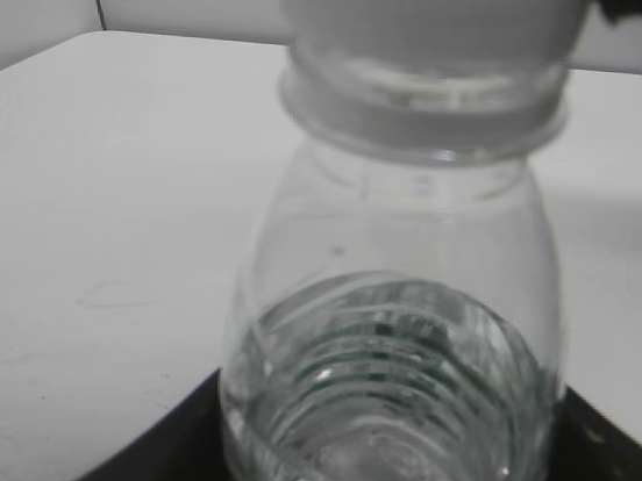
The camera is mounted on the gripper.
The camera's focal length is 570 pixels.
Prompt: Can you confirm the bottle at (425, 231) lies to the right of the end effector? Answer yes or no.
Response: Yes.

Prompt: find the forward offset of the bottle from the fingertips along the approach axis
Response: 18.4cm.

